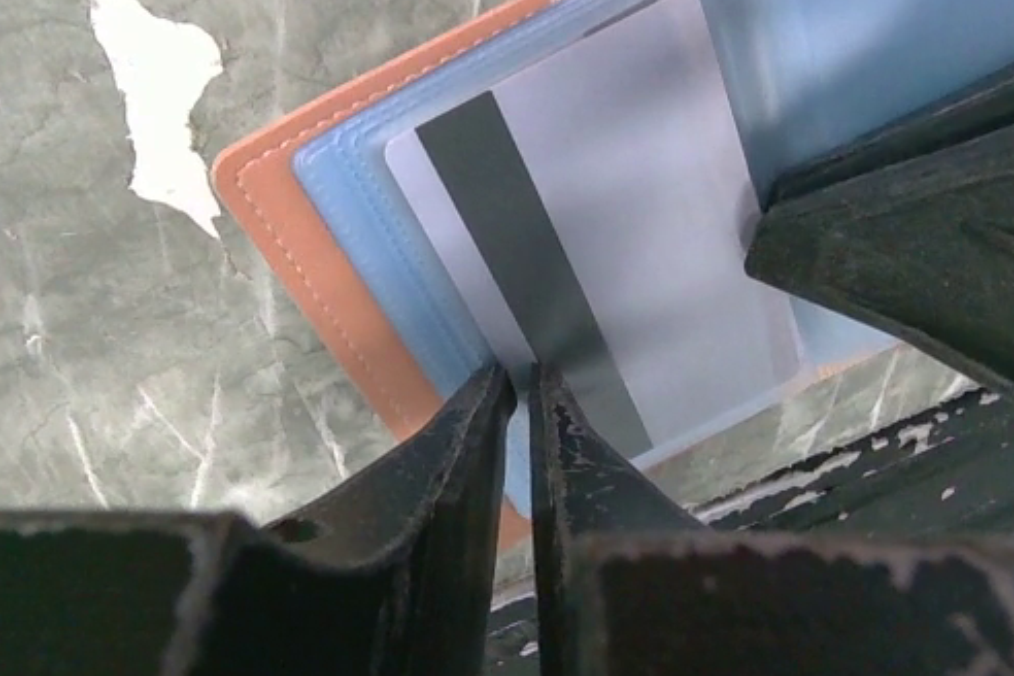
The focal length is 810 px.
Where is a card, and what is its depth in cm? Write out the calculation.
Pixel: (580, 196)
Edges: (481, 326), (751, 180)
Size in pixels = sqrt((751 - 481)^2 + (326 - 180)^2) = 307 px
Physical size: about 5.5 cm
Depth = focal length * physical size / size in pixels = 810 * 5.5 / 307 = 14.5 cm
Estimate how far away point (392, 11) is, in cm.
12.5
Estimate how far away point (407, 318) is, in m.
0.14
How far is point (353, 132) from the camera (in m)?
0.12
